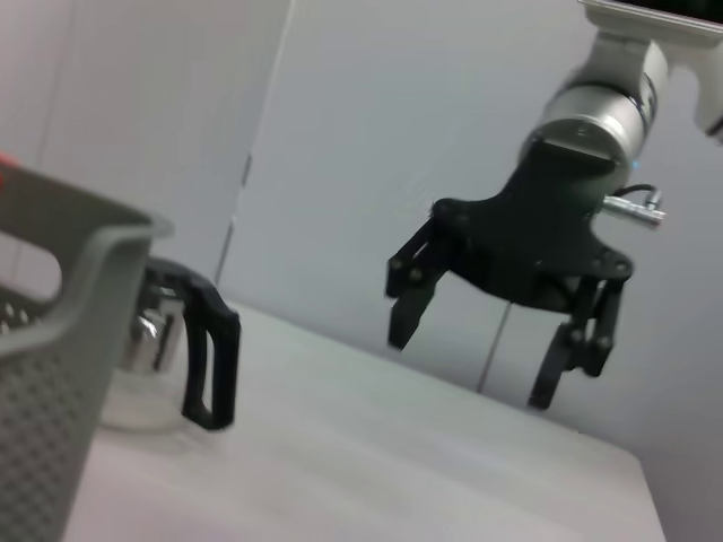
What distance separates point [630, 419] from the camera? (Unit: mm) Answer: That's 869 millimetres.
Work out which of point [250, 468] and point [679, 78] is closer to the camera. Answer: Point [250, 468] is closest.
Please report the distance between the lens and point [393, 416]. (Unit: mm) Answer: Somewhere near 701 millimetres.
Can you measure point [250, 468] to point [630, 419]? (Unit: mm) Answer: Approximately 555 millimetres.
